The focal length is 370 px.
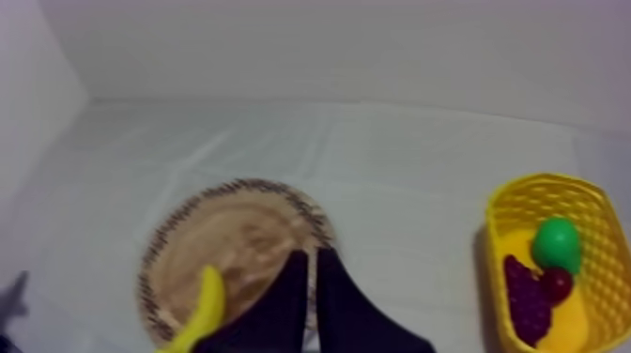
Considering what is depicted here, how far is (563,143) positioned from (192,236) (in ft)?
2.095

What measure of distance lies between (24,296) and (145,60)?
1.854 ft

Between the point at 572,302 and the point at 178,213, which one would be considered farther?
the point at 178,213

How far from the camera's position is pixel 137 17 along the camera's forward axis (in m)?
0.638

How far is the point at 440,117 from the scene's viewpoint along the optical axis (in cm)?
62.2

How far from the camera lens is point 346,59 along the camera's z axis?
61.7cm

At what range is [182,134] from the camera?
0.699m

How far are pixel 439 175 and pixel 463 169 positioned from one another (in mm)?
41

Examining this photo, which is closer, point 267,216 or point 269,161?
point 267,216

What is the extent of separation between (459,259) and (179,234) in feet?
1.337

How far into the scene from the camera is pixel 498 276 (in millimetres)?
327

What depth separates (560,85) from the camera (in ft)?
1.722

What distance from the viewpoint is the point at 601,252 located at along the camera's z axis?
35.2cm

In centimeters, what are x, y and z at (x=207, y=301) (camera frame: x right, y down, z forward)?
(-14.5, 15.2, 41.4)

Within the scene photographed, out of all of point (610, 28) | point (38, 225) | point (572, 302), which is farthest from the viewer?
point (38, 225)

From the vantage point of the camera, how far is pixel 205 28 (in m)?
0.631

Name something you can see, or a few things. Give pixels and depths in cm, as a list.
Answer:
- banana (201, 310): 40.5 cm
- pear (559, 245): 37.5 cm
- wooden board (236, 235): 51.7 cm
- small red fruit (560, 282): 35.3 cm

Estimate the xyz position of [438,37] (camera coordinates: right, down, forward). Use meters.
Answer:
(0.180, -0.226, 0.536)
